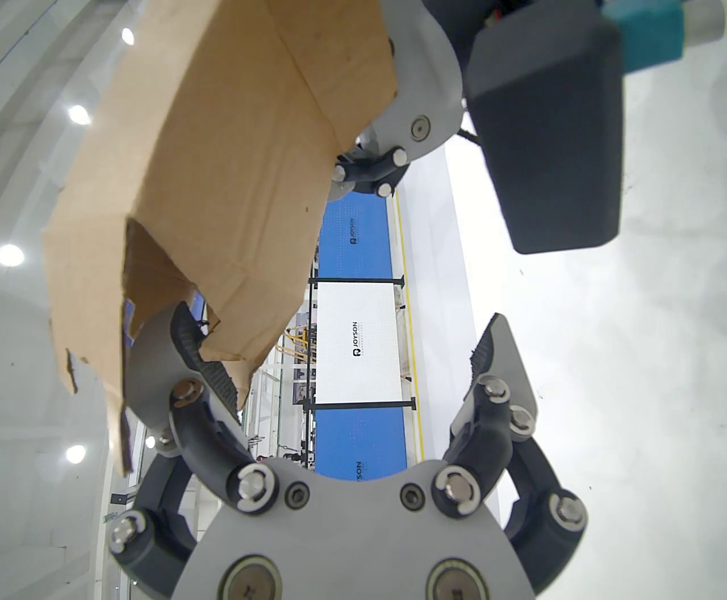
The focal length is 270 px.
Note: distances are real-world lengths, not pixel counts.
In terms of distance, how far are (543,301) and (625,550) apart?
278 millimetres

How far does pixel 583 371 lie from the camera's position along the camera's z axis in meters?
0.30

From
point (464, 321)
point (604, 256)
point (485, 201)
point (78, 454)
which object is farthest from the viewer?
point (78, 454)

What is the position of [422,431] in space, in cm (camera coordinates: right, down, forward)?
(65.0, 117.9, 256.7)

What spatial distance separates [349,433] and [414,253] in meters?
1.98

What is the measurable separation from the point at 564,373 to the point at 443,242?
2.04 meters

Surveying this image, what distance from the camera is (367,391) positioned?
2891 millimetres

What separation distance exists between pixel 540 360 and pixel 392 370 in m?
2.71

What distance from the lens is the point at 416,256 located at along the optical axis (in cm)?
282.6

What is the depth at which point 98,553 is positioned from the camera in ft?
11.56

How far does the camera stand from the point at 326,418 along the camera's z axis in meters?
2.76

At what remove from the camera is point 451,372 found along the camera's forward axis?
2033mm

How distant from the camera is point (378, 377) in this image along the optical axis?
2.95 m

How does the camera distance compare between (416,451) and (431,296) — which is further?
(416,451)

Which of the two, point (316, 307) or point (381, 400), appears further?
point (316, 307)

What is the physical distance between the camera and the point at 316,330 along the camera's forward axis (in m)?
3.07

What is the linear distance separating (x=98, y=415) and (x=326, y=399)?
13.033ft

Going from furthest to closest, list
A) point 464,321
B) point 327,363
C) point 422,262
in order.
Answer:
point 327,363
point 422,262
point 464,321

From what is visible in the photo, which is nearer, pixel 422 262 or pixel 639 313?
pixel 639 313

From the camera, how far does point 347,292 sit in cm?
318.5

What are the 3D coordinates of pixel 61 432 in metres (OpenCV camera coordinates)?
(-4.558, 1.936, 3.847)

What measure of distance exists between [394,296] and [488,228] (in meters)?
2.77

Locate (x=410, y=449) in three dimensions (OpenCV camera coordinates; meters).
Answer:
(0.579, 1.445, 2.737)
